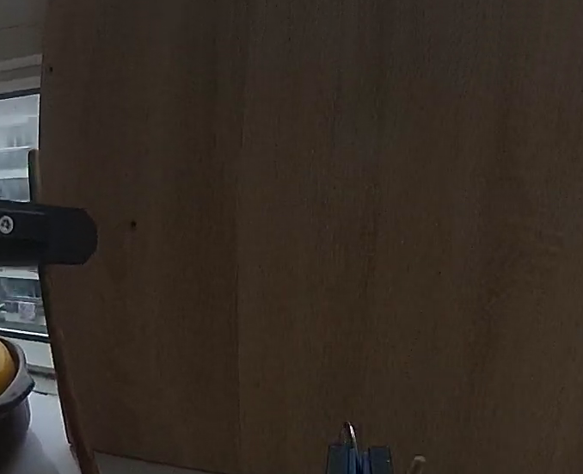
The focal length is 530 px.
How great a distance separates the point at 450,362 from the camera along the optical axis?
1.170 ft

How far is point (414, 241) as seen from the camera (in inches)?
13.65

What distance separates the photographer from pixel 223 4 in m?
0.342

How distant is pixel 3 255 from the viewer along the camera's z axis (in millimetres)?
137

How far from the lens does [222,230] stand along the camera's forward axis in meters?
0.371

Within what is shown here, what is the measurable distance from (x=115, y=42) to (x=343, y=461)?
0.351 meters

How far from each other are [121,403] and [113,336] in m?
0.061

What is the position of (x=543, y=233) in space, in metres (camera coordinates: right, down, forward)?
(0.169, -0.006, 0.329)

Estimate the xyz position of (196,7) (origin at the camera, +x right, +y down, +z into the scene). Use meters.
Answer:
(-0.069, -0.163, 0.346)

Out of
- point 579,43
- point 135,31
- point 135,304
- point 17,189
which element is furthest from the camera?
point 17,189

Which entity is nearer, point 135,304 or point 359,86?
point 359,86

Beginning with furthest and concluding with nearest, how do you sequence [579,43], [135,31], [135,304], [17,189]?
[17,189] → [135,304] → [135,31] → [579,43]

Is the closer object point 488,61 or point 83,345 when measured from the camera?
point 488,61

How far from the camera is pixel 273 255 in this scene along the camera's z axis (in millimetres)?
367

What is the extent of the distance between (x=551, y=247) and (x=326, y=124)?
0.173m

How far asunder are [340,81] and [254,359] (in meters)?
0.207

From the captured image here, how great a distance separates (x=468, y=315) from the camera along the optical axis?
34.8 centimetres

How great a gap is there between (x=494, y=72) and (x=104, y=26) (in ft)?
0.913

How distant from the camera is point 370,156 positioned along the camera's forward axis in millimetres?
343

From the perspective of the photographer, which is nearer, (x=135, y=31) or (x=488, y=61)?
(x=488, y=61)

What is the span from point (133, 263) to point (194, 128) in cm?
11.1

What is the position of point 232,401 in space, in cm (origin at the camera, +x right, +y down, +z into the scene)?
(-4.7, 12.6, 39.4)

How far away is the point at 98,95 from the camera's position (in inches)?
14.58
